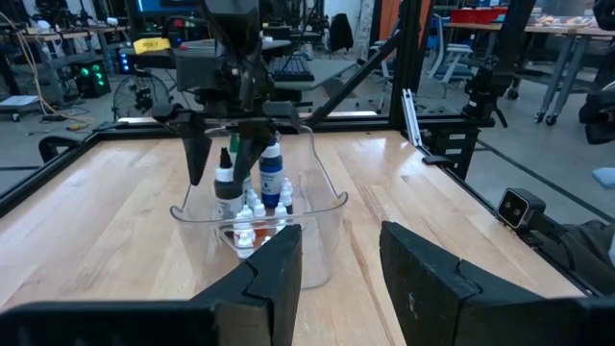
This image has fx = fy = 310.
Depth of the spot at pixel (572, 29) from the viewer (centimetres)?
284.5cm
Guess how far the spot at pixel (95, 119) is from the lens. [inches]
129.1in
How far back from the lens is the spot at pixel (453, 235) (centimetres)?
41.4cm
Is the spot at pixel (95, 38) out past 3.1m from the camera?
yes
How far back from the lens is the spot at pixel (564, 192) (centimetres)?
199.1cm
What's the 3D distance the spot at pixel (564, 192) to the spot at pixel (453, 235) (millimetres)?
2146mm
